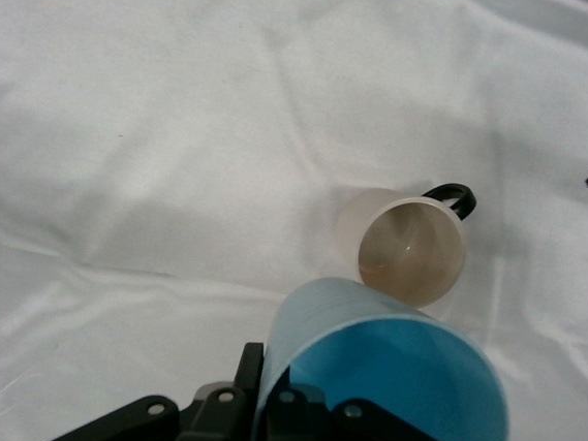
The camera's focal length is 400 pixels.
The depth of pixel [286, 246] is 38.7 cm.
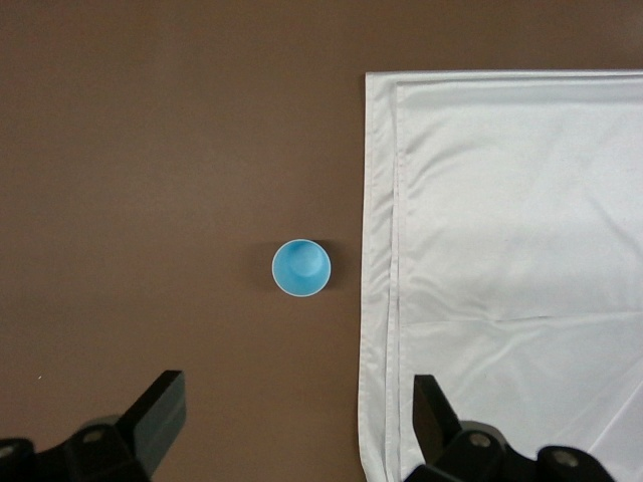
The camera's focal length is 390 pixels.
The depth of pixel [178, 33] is 56.5 cm.
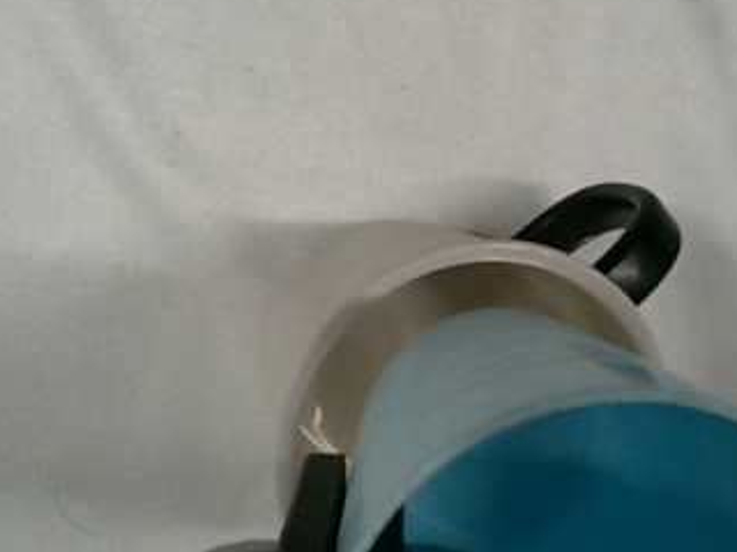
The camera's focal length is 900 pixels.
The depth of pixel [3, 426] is 26.8 cm.
